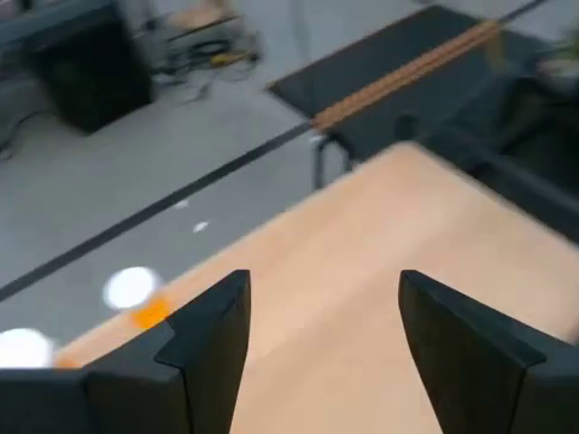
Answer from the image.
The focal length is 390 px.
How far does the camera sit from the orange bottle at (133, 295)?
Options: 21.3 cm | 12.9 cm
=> 21.3 cm
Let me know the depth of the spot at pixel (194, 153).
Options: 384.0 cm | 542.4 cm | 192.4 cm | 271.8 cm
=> 192.4 cm
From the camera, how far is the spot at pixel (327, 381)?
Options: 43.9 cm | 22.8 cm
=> 22.8 cm
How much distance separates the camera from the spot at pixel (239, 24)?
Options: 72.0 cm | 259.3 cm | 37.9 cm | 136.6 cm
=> 259.3 cm
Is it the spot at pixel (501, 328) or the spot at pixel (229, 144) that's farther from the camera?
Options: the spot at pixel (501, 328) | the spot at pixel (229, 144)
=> the spot at pixel (229, 144)
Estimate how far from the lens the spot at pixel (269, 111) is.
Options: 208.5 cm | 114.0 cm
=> 208.5 cm
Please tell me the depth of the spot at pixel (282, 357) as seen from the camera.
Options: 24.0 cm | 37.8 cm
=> 24.0 cm
